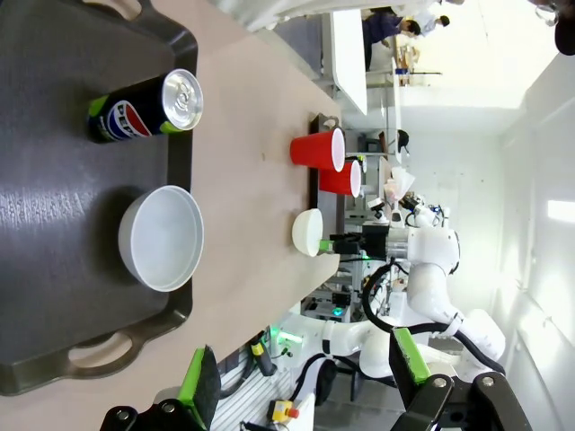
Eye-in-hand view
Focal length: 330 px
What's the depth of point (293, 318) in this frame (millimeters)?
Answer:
1070 millimeters
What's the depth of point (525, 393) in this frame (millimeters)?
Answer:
2244 millimeters
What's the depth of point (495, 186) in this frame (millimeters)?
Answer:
3822 millimeters
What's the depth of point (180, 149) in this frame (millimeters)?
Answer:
389 millimeters
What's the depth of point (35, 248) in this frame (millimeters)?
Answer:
230 millimeters
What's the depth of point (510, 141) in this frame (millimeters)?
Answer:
3542 millimeters
